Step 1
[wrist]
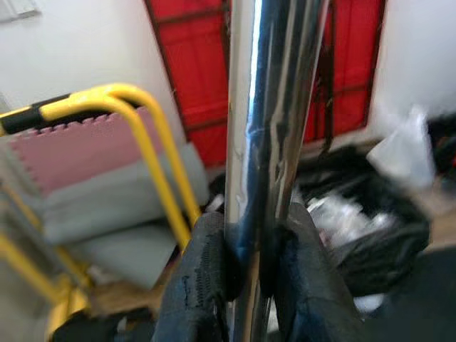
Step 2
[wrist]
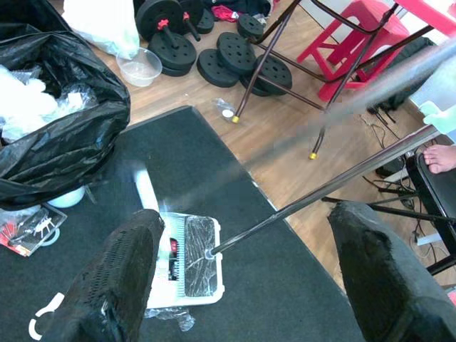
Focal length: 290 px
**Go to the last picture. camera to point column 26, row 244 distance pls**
28.1 inches

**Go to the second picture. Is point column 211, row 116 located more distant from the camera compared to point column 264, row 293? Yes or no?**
yes

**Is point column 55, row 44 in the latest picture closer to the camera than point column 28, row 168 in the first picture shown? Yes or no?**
yes

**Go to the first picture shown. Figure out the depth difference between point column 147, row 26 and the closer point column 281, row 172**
37.5 inches

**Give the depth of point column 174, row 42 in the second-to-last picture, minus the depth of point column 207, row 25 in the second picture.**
-17.6 inches

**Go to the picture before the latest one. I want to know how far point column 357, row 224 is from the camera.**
38.6 inches

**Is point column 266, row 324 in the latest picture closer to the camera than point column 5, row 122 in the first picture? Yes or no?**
no

